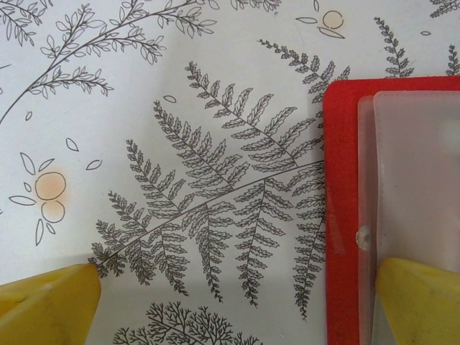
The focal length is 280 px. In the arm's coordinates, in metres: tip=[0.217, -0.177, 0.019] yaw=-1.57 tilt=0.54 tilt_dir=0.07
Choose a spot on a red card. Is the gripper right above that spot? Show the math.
Red card: pixel (342, 96)
Spot straight below the gripper: (238, 269)
Gap right in the image ≈ 0.038 m
Gap up in the image ≈ 0.061 m
Image right, in the arm's axes = (cos(yaw), sin(yaw)) = (cos(-1.57), sin(-1.57)) = (0.001, -1.000)
Image up, in the arm's axes = (-sin(yaw), cos(yaw)) = (1.000, 0.001)
Move = gap right * image right + gap up * image up = 0.038 * (0.001, -1.000) + 0.061 * (1.000, 0.001) = (0.061, -0.038) m
New position = tip + move = (0.217, -0.177) + (0.061, -0.038) = (0.278, -0.215) m
Length of the move = sqrt(0.061^2 + (-0.038)^2) = 0.072 m
Lined up (within 0.02 m)? 0.072 >= 0.02, so no
